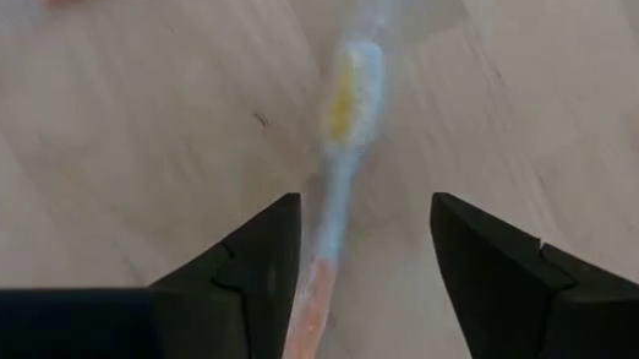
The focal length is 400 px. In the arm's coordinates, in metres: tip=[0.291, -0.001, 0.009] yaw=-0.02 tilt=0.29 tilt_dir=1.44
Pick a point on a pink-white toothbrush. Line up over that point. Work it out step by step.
Pink-white toothbrush: pixel (344, 102)
Going straight down, the gripper lands at: (359, 198)
Offset right in the picture: about -0.006 m
Offset up in the picture: about 0.029 m
Picture right, in the arm's axes = (cos(yaw), sin(yaw)) = (cos(-0.02), sin(-0.02)) = (1.000, -0.020)
Picture up, in the arm's axes = (-sin(yaw), cos(yaw)) = (0.020, 1.000)
Move = offset right * picture right + offset up * picture up = -0.006 * (1.000, -0.020) + 0.029 * (0.020, 1.000) = (-0.005, 0.029) m
Target = tip + move = (0.291, -0.001) + (-0.005, 0.029) = (0.286, 0.028) m
Length of the move = sqrt((-0.005)^2 + 0.029^2) = 0.029 m
Lined up already (within 0.02 m)? 0.029 >= 0.02, so no
